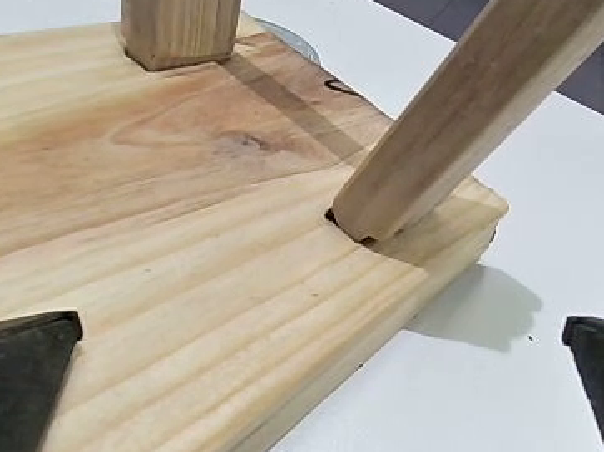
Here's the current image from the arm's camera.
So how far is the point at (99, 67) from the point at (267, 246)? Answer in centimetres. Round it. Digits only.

10

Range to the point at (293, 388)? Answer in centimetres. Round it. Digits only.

11

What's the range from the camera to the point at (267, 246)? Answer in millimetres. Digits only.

138

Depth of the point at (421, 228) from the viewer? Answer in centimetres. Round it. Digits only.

16

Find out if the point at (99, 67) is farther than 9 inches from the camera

No

